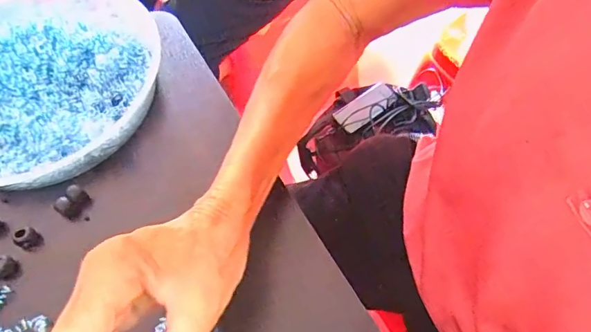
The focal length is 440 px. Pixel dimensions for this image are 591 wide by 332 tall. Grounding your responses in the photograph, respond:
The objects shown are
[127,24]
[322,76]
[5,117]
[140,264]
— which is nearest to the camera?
[140,264]

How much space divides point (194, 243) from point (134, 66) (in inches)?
9.21

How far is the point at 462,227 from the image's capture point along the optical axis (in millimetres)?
348

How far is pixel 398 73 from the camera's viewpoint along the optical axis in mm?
1044

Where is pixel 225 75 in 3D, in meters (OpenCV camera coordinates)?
(-0.164, -0.211, 1.036)

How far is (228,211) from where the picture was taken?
0.863ft

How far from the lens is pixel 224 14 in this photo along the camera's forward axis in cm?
79.1

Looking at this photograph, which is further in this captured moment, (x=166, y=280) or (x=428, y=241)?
(x=428, y=241)

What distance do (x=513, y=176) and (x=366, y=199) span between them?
0.853ft

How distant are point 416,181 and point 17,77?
0.400m

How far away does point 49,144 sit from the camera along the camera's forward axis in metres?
0.371

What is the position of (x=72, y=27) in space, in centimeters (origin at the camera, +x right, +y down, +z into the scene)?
(-21.5, -13.4, 42.7)

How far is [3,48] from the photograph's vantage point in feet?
1.373

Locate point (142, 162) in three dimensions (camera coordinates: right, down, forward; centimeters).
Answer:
(-13.8, -0.3, 40.1)

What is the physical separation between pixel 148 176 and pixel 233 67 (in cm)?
67.0

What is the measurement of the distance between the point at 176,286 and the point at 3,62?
0.322 meters

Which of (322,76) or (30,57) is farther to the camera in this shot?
(30,57)

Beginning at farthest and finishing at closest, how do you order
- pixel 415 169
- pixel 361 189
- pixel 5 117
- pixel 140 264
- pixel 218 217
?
1. pixel 361 189
2. pixel 415 169
3. pixel 5 117
4. pixel 218 217
5. pixel 140 264

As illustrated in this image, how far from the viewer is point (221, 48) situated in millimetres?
835

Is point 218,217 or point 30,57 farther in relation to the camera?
point 30,57

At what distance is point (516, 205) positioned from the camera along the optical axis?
0.285m

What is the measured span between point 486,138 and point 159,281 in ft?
0.752

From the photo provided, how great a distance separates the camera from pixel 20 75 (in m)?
0.411
